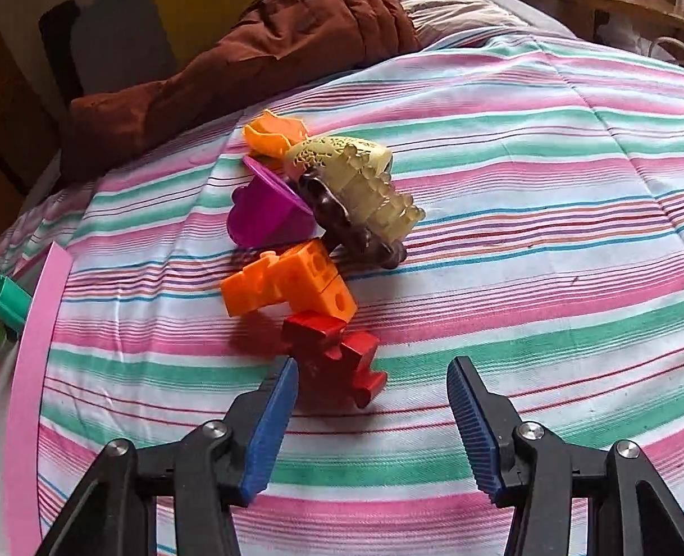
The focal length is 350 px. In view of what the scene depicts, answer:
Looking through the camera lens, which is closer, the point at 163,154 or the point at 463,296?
the point at 463,296

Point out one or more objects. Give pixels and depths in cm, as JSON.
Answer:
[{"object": "purple cup", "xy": [264, 210], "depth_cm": 19.1}, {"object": "dark brown comb-like toy", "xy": [353, 227], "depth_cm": 13.9}, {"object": "orange block", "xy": [286, 285], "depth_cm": 14.8}, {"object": "pale yellow toy", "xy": [359, 174], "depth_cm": 15.0}, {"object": "orange scoop", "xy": [273, 135], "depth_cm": 23.7}, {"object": "striped bed", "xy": [542, 272], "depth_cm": 15.1}]

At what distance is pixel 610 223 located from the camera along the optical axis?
0.153m

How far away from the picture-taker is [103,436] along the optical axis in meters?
0.156

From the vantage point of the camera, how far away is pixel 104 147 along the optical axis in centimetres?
33.1

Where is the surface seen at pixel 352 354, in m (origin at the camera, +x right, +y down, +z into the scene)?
(0.004, 0.028, 0.125)

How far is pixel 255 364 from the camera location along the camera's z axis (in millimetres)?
165

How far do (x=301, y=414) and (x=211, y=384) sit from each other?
0.175 ft

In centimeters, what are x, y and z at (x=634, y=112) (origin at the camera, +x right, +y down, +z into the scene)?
(25.7, -14.9, 19.7)

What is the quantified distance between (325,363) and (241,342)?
0.064 meters

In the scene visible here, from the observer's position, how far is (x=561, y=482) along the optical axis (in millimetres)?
53

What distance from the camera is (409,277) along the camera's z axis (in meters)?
0.172

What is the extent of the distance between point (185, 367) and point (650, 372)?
0.235 meters

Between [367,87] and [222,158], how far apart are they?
0.479 feet

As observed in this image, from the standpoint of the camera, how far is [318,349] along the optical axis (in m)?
0.132

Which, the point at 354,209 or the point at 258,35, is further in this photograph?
the point at 258,35

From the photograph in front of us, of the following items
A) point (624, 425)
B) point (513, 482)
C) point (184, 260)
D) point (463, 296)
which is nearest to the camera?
point (513, 482)

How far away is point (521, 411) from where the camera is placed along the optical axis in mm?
120
